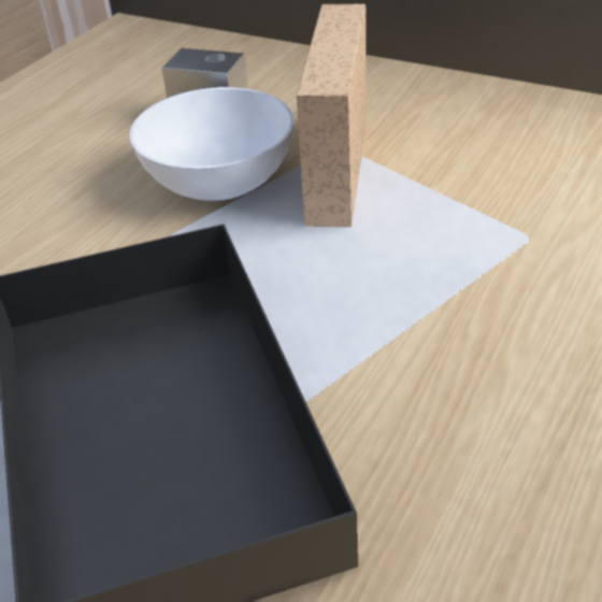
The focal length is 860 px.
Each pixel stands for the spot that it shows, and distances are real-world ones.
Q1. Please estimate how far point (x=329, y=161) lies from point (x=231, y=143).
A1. around 17.2 centimetres

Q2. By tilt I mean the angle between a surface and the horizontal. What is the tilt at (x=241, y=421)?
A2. around 0°

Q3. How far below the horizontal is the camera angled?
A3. around 40°

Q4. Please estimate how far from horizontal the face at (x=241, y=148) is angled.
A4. around 38°

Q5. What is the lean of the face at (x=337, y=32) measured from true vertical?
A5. around 90°

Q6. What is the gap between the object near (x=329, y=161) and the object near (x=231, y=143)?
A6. around 1.7 centimetres

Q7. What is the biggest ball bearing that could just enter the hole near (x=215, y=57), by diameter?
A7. around 2.1 centimetres

